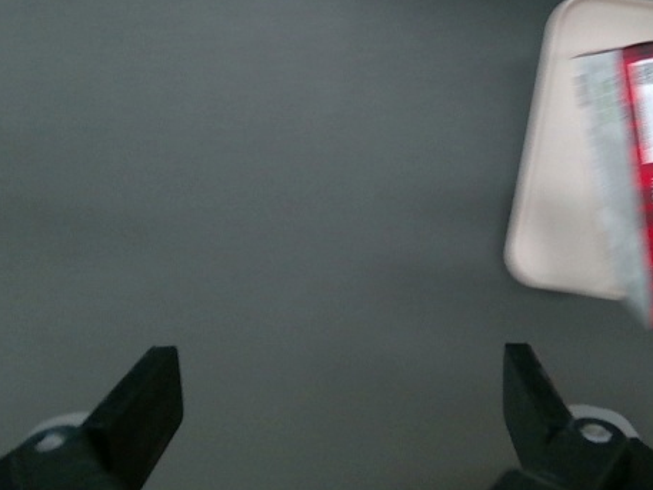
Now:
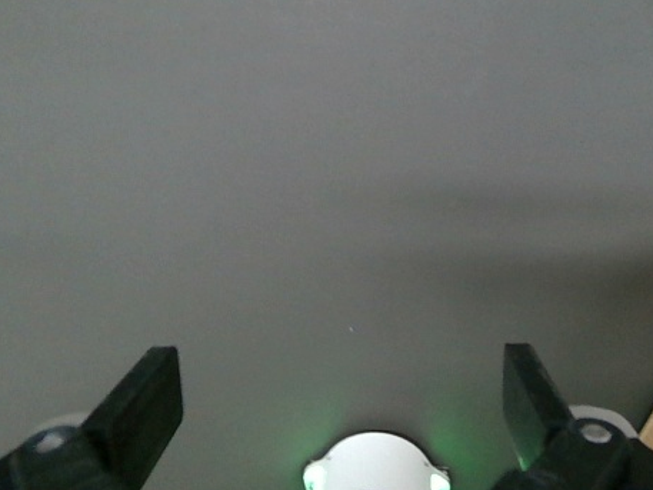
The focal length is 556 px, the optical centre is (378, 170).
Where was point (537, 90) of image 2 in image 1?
[363, 309]
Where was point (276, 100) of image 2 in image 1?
[87, 289]
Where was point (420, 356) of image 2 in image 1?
out of view
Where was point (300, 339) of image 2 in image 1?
out of view
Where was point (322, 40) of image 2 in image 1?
[137, 234]
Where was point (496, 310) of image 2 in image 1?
out of view
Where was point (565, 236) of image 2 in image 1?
[392, 464]
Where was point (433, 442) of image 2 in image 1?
out of view
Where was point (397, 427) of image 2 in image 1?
out of view
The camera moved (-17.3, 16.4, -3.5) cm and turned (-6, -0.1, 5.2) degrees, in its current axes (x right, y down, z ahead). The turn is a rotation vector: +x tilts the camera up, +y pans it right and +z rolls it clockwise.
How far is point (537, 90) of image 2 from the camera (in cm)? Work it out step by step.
Same point in image 1: (363, 309)
Lens distortion: small
Without the rotation = (363, 309) rotated by (6, 0.1, -5.2) degrees = (374, 249)
Parallax in x = 374 - 537 = -163 px
Pixels from centre = 374 - 378 = -4 px
Depth = (focal length · move right - pixels from centre · move ahead) / parallax = (556 · (-17.3) - (-4) · (-3.5)) / (-163) = (-9618.8 - 14) / (-163) = -9632.8 / (-163) = 59.1 cm
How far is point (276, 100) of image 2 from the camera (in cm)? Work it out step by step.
Same point in image 1: (87, 289)
Lens distortion: small
Without the rotation = (87, 289) rotated by (6, 0.1, -5.2) degrees = (103, 254)
Parallax in x = 103 - 276 = -173 px
Pixels from centre = 103 - 378 = -275 px
Depth = (focal length · move right - pixels from centre · move ahead) / parallax = (556 · (-17.3) - (-275) · (-3.5)) / (-173) = (-9618.8 - 962.5) / (-173) = -10581.3 / (-173) = 61.2 cm
